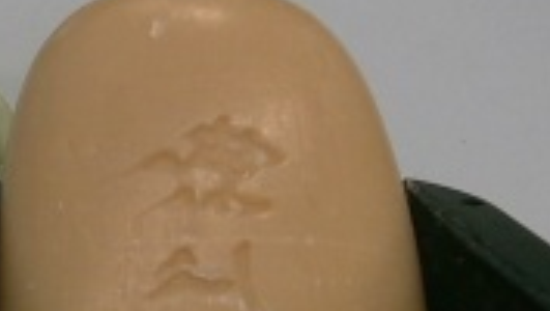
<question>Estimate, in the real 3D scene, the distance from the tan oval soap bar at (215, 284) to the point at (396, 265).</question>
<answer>24 mm</answer>
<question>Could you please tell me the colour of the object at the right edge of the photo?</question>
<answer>It is black or a very dark green.</answer>
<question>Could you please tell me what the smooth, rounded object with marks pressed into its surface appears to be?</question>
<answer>Possibly a bar of soap</answer>
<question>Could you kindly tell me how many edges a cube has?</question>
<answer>Twelve edges</answer>
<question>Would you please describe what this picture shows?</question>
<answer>A close-up of a smooth, rounded tan object with shapes pressed into its surface, with a dark object beside it on the right and a plain pale background.</answer>
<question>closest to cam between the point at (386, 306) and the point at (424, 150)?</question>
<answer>the point at (386, 306)</answer>
